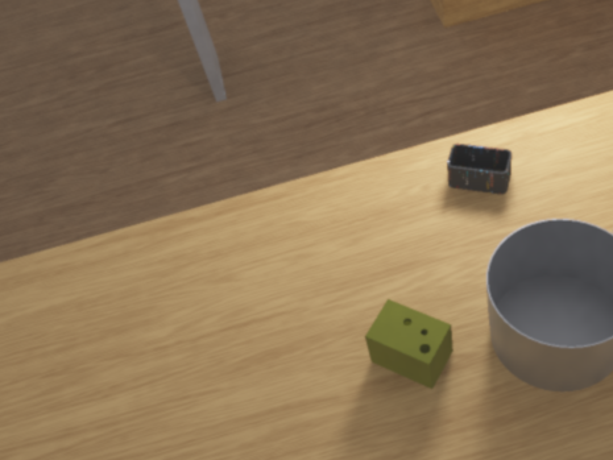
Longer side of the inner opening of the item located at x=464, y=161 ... 7.5 cm
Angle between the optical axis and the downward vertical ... 39 deg
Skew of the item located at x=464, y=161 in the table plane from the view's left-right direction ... 19 deg
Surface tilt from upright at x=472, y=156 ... 0 deg
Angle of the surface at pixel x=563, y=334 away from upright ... 90 deg
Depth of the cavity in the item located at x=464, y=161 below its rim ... 3.9 cm
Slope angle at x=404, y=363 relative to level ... 90 deg
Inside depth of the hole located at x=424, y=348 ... 1.0 cm
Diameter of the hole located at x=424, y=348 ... 1.2 cm
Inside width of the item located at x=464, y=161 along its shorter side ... 3.8 cm
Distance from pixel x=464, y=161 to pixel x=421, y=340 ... 31.6 cm
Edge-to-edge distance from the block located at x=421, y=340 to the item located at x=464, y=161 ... 22.6 cm
